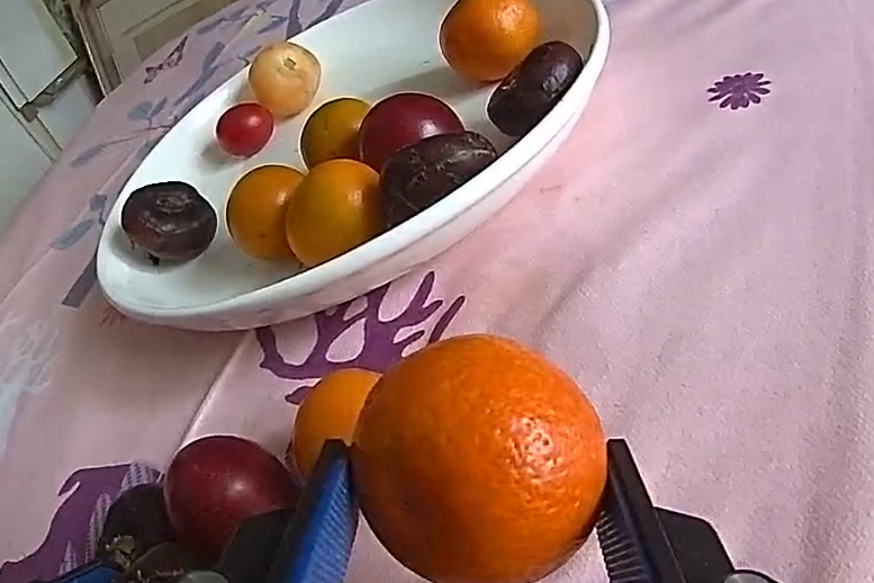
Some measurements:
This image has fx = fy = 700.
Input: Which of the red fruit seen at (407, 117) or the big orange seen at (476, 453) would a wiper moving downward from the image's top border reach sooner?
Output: the red fruit
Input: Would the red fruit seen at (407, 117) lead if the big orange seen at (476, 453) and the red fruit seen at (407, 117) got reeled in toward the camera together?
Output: no
